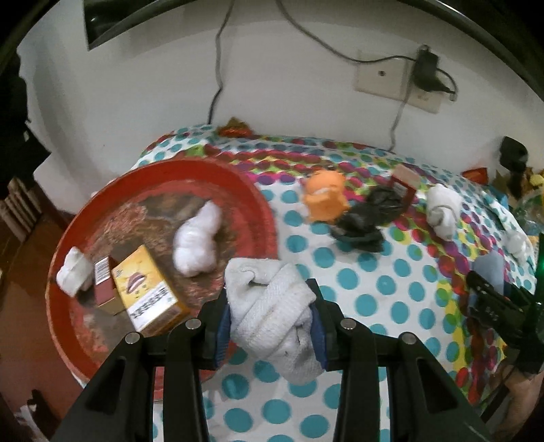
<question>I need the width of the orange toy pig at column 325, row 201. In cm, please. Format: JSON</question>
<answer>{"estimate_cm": 4.4}</answer>
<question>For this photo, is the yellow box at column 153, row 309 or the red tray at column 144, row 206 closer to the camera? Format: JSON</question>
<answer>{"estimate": "yellow box"}</answer>
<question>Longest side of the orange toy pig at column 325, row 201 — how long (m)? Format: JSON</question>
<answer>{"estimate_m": 0.063}</answer>
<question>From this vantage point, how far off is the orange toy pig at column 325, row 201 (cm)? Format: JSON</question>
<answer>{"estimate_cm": 21.8}</answer>
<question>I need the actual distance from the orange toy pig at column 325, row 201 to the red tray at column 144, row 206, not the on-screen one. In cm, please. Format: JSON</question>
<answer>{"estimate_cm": 26.2}</answer>
